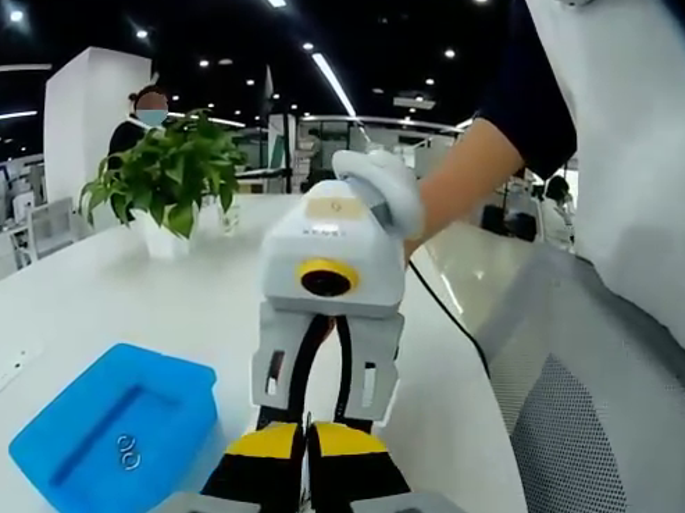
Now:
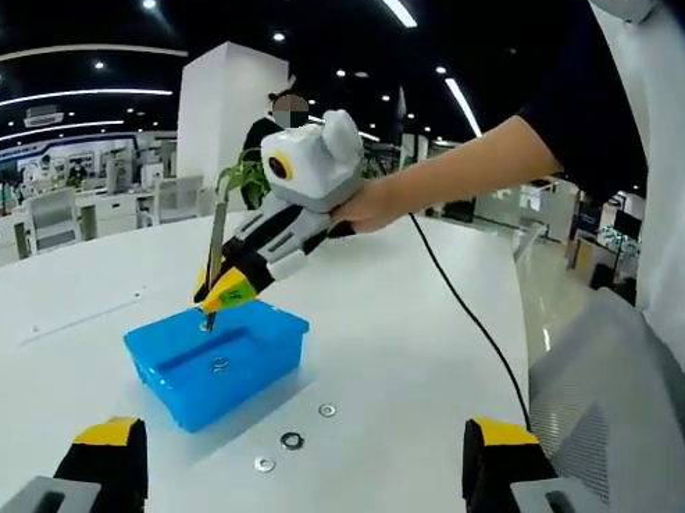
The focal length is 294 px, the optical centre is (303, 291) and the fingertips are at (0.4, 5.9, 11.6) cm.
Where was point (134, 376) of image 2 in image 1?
[35, 493]
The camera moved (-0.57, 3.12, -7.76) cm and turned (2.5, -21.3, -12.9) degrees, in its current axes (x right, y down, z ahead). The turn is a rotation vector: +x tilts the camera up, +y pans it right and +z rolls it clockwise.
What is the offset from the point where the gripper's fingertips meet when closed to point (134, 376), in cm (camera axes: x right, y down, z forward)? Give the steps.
Match in image 1: (35, 493)
Lens distortion: too large to triangulate
Depth by eye ≈ 27.9 cm
Right of the camera ≈ -18.9 cm
Down from the camera ≈ 9.5 cm
From the fingertips = (right, down, depth) - fingertips = (-18.9, 9.5, 27.9) - (0.4, 5.9, 11.6) = (-19.3, 3.6, 16.3) cm
If I closed now, would that point be between the fingertips? no
